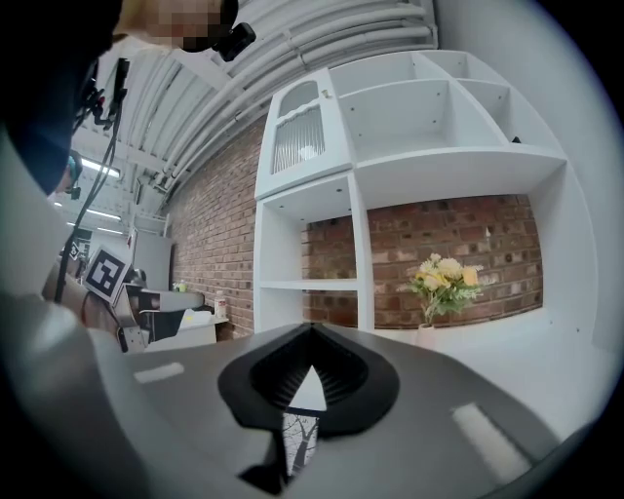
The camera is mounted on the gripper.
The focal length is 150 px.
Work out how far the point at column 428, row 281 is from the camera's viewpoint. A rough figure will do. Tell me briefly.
The point at column 428, row 281 appears at a camera distance of 30 centimeters.

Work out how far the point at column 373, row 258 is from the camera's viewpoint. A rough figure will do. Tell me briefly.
The point at column 373, row 258 appears at a camera distance of 54 centimeters.

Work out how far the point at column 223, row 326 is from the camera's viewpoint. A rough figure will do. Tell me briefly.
The point at column 223, row 326 appears at a camera distance of 89 centimeters.

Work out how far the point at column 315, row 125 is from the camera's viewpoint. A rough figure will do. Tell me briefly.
The point at column 315, row 125 appears at a camera distance of 36 centimeters.

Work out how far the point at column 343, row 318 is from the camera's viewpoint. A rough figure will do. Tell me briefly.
The point at column 343, row 318 appears at a camera distance of 55 centimeters.

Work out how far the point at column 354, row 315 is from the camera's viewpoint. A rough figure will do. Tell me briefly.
The point at column 354, row 315 appears at a camera distance of 54 centimeters.

